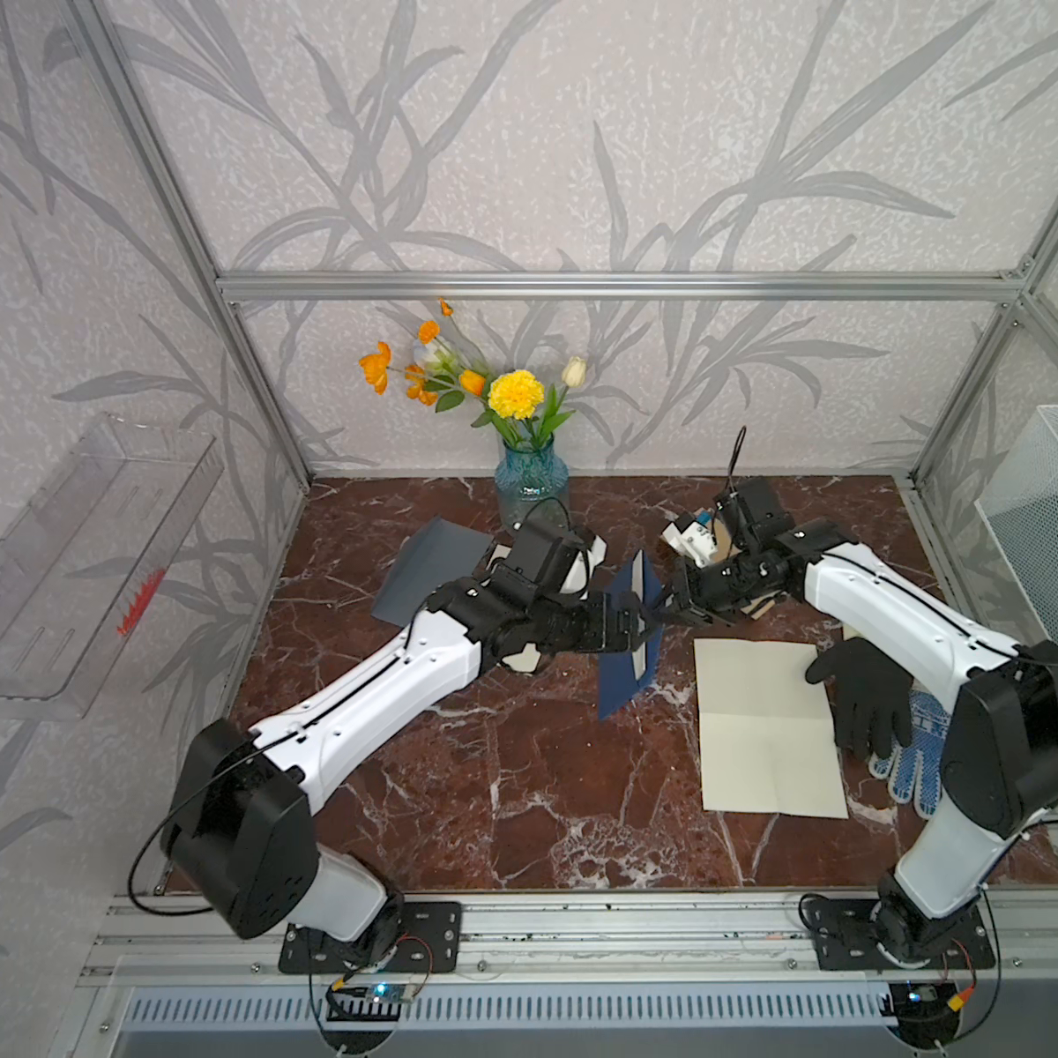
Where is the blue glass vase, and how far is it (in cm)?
(532, 487), 104.7 cm
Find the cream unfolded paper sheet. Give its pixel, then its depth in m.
(772, 760), 0.887 m
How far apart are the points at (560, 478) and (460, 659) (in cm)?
56.5
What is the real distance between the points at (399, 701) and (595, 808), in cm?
45.5
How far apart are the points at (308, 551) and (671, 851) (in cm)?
75.7
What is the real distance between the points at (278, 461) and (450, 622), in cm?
80.7
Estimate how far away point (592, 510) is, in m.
1.182
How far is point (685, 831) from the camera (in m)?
0.829
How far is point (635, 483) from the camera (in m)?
1.228
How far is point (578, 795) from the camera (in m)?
0.863
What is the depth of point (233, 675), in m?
1.023
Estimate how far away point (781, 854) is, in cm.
81.3
